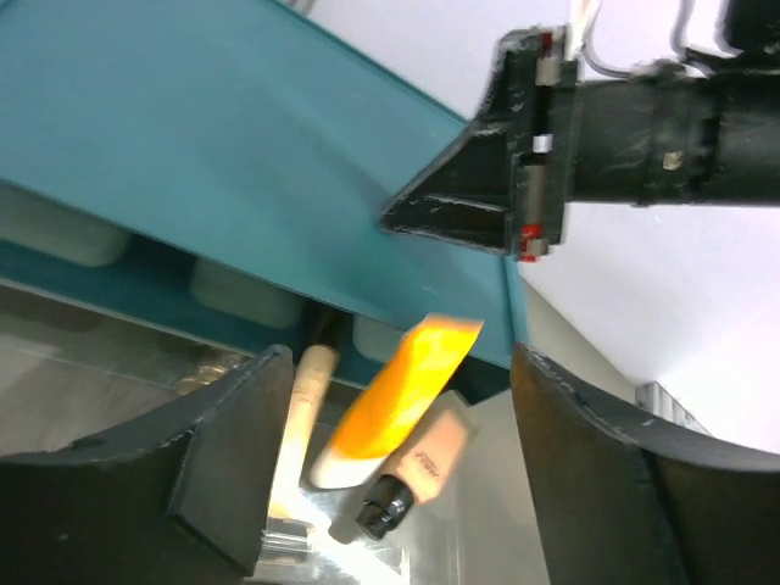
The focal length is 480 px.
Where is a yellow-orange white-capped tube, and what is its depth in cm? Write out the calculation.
Position in the image: (378, 423)
Edges: (370, 382), (419, 419)
Apparent span = √((419 - 370)² + (419 - 382)²) = 61 px
True span ≈ 3.0 cm
Distance = focal length · true span / apparent span = 480 · 3.0 / 61 = 23.6 cm
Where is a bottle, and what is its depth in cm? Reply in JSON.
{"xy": [416, 474], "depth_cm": 26.4}
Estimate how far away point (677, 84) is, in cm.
19.5
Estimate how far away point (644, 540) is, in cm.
6.6
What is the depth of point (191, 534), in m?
0.081
